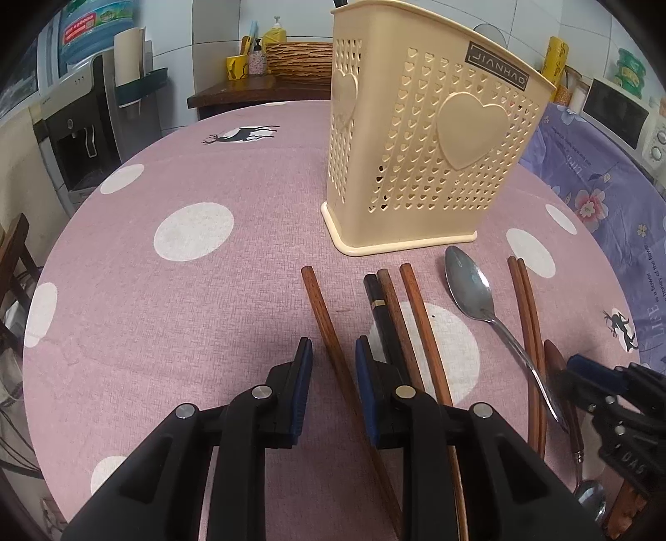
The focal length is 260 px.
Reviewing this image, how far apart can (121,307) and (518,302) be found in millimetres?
291

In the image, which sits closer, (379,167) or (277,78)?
(379,167)

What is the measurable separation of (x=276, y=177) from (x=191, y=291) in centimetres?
14.1

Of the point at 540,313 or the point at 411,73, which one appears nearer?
the point at 411,73

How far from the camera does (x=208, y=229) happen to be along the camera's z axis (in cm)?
17.7

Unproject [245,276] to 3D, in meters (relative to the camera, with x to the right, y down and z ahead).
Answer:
(-0.055, -0.002, 0.154)

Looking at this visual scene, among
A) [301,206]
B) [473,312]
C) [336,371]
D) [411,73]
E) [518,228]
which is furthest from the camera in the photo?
[518,228]

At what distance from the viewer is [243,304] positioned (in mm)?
142

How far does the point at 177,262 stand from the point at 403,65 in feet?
0.585

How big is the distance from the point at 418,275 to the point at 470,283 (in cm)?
3.6

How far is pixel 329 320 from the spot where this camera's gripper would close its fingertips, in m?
0.015

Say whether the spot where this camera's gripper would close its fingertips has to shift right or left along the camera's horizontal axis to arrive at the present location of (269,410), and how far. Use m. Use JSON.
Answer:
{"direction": "left", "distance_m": 0.020}

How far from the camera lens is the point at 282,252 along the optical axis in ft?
0.555

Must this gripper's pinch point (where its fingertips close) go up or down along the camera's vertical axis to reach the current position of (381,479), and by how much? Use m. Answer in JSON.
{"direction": "down", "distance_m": 0.059}

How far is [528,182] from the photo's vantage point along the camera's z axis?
0.328 m

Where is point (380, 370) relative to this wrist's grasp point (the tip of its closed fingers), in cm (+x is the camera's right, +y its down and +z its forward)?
(1.8, 0.1, -3.7)

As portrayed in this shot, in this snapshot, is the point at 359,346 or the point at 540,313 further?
the point at 540,313

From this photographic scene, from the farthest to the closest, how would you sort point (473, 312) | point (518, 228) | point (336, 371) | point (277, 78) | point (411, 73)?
1. point (277, 78)
2. point (518, 228)
3. point (473, 312)
4. point (336, 371)
5. point (411, 73)

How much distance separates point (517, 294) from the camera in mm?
167

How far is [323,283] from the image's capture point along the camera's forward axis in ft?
0.516

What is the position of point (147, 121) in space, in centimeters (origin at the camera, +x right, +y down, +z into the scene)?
(-60.7, -51.5, 54.5)

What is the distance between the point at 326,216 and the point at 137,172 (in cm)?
26.6

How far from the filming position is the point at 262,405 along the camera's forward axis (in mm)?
69

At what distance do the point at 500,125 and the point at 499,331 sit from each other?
0.437ft

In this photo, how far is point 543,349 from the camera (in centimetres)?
13.3

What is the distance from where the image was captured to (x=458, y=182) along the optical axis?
5.63 inches

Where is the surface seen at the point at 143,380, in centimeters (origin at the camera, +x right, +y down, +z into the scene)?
(-10.5, 5.6, 10.4)
